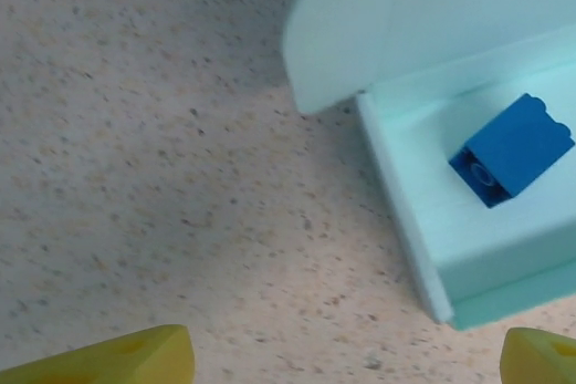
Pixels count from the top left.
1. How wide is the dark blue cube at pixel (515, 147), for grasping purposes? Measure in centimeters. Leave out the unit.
3.1
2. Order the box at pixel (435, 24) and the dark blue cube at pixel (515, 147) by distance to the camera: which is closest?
box
